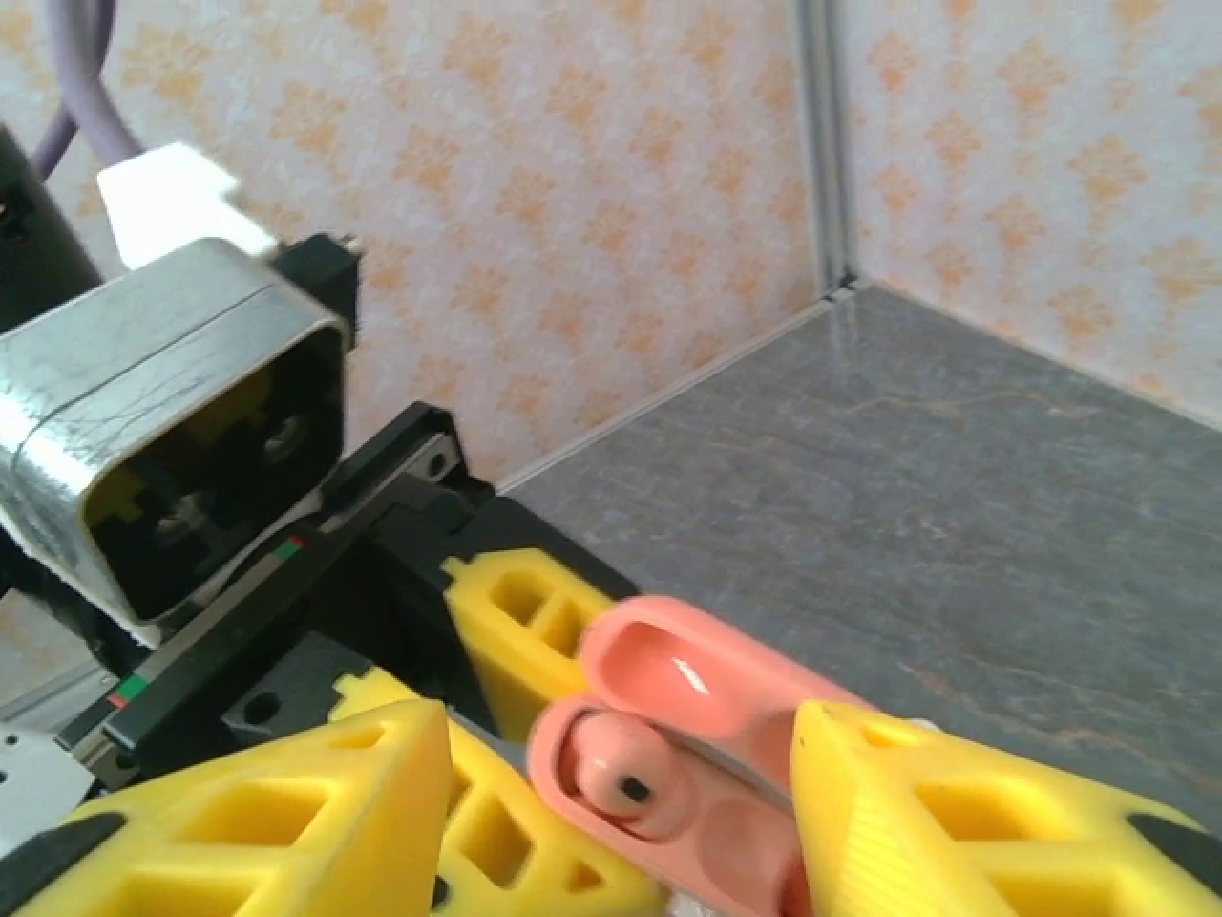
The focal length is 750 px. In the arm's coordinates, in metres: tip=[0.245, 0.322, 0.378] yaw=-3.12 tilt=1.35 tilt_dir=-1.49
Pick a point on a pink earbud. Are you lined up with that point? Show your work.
Pink earbud: pixel (631, 778)
Spot straight below the gripper: (679, 854)
Gap right in the picture ~ -0.006 m
Gap up in the picture ~ 0.008 m
Picture right, in the arm's axes = (cos(yaw), sin(yaw)) = (cos(-3.12), sin(-3.12)) = (-1.000, -0.022)
Picture up, in the arm's axes = (-sin(yaw), cos(yaw)) = (0.022, -1.000)
Move = gap right * picture right + gap up * picture up = -0.006 * (-1.000, -0.022) + 0.008 * (0.022, -1.000) = (0.006, -0.008) m
New position = tip + move = (0.245, 0.322) + (0.006, -0.008) = (0.251, 0.314) m
Distance to move = sqrt(0.006**2 + (-0.008)**2) = 0.010 m
Lined up (within 0.02 m)? 0.010 < 0.02, so yes
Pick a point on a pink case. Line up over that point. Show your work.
Pink case: pixel (663, 663)
Spot straight below the gripper: (679, 854)
Gap right in the picture ~ 0.002 m
Gap up in the picture ~ 0.027 m
Picture right, in the arm's axes = (cos(yaw), sin(yaw)) = (cos(-3.12), sin(-3.12)) = (-1.000, -0.022)
Picture up, in the arm's axes = (-sin(yaw), cos(yaw)) = (0.022, -1.000)
Move = gap right * picture right + gap up * picture up = 0.002 * (-1.000, -0.022) + 0.027 * (0.022, -1.000) = (-0.001, -0.027) m
New position = tip + move = (0.245, 0.322) + (-0.001, -0.027) = (0.244, 0.295) m
Distance to move = sqrt((-0.001)**2 + (-0.027)**2) = 0.027 m
Already lined up (within 0.02 m)? 0.027 >= 0.02, so no
